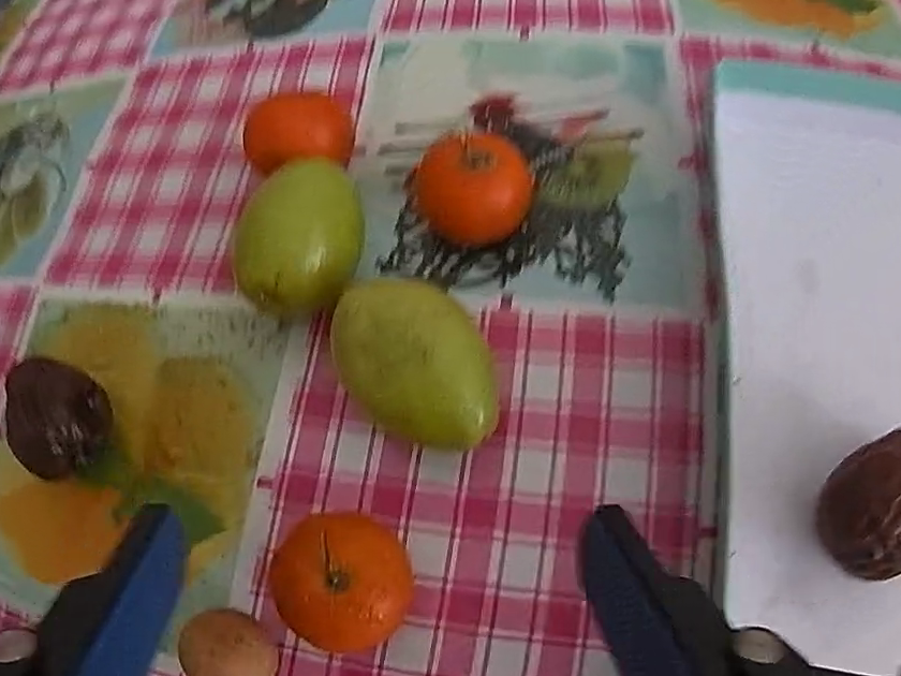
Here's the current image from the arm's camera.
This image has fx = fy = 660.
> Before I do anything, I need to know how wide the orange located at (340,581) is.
Just about 3.5 cm.
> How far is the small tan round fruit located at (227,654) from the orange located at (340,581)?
Best guess: 3.8 cm.
